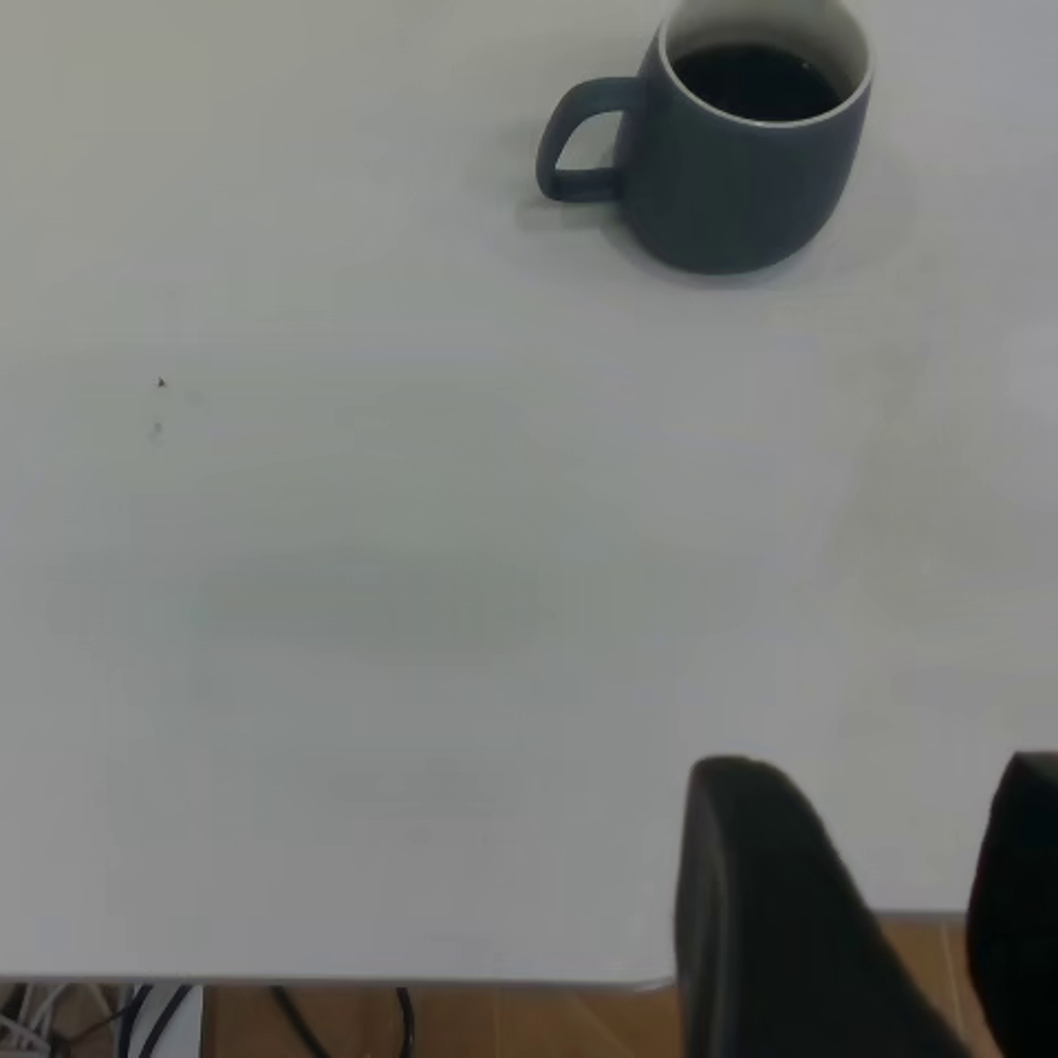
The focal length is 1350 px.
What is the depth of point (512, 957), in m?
0.45
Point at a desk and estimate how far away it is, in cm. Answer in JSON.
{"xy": [201, 664], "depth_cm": 50.4}
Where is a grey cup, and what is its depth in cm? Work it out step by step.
Position in the image: (748, 137)
Endpoints: (543, 137), (860, 137)
Size in the image = 860 - 543 = 317 px
Physical size ≈ 12.1 cm
Depth = focal length · physical size / size in the image = 1350 · 12.1 / 317 = 51.5 cm
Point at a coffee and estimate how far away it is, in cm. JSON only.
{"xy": [754, 82], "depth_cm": 56.6}
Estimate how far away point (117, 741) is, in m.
0.49
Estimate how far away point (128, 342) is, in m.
0.57
